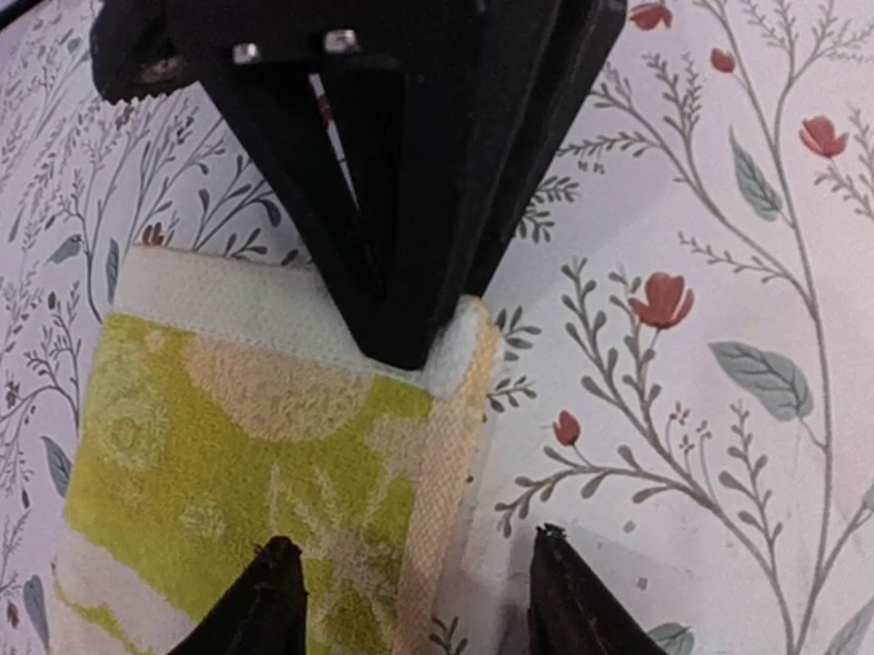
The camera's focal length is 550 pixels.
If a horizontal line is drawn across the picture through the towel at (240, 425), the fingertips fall below it.
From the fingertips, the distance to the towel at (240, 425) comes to 5.3 cm.
